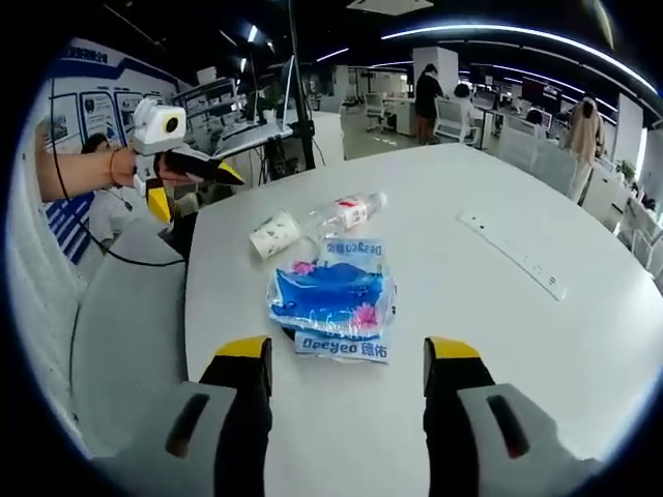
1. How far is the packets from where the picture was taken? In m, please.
It's 0.248 metres away.
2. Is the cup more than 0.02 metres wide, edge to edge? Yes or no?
yes
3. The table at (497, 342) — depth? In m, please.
Close to 0.218 metres.
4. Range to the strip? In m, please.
Around 0.335 metres.
